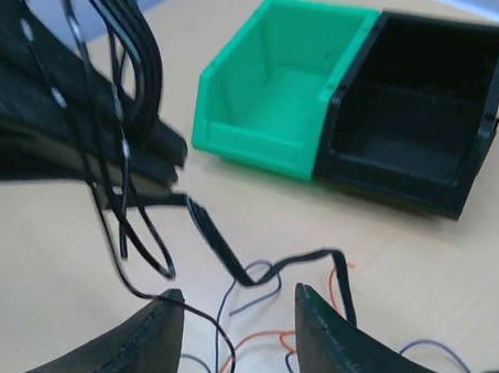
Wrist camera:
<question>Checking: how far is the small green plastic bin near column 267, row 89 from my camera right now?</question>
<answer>Roughly 480 mm</answer>
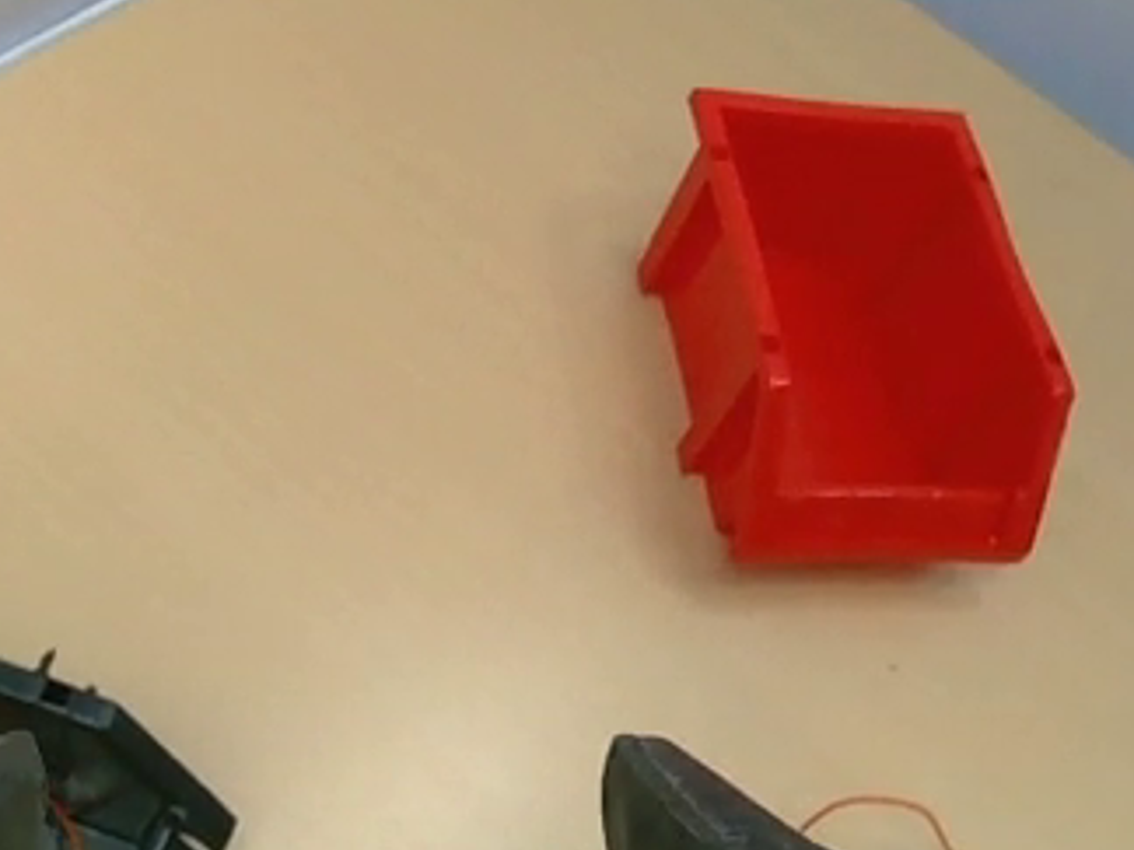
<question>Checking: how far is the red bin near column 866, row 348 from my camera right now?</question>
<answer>Roughly 581 mm</answer>
